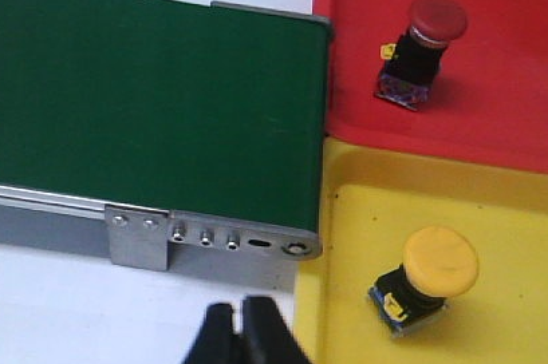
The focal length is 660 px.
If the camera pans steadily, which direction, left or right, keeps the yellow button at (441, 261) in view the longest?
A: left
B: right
B
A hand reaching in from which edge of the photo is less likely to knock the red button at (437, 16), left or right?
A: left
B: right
A
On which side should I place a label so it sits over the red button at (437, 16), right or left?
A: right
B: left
A
